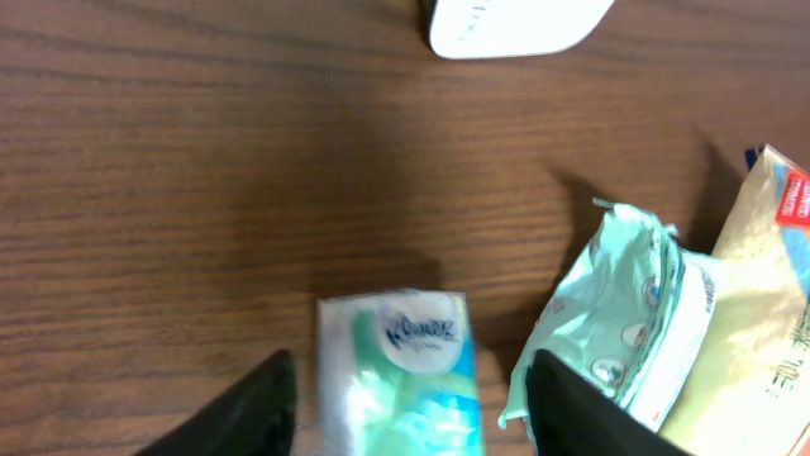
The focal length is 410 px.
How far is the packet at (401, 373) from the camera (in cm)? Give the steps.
Physical size ≈ 5.3 cm
Edges: (320, 375), (473, 372)
Size in pixels = √((473 − 320)² + (375 − 372)²) = 153 px
Distance = focal length × physical size / size in pixels = 410 × 5.3 / 153 = 14.2 cm
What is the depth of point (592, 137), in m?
0.21
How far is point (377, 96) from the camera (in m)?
0.19
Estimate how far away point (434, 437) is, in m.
0.14
